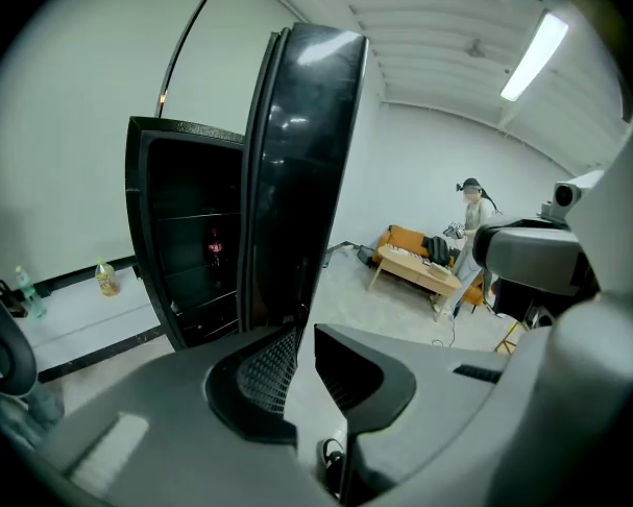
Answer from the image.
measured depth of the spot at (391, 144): 2117 millimetres
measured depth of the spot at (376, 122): 2060 millimetres
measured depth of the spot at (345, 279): 1841 millimetres
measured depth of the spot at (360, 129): 1704 millimetres
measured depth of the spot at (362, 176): 2291 millimetres
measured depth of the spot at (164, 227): 390 millimetres
